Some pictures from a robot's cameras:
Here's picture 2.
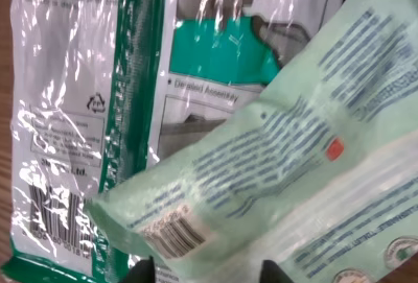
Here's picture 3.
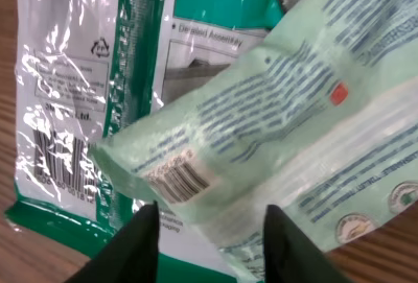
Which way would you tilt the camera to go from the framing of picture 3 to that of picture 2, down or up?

up

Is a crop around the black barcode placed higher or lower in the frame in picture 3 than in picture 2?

higher

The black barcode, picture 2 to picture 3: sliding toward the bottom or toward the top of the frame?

toward the top

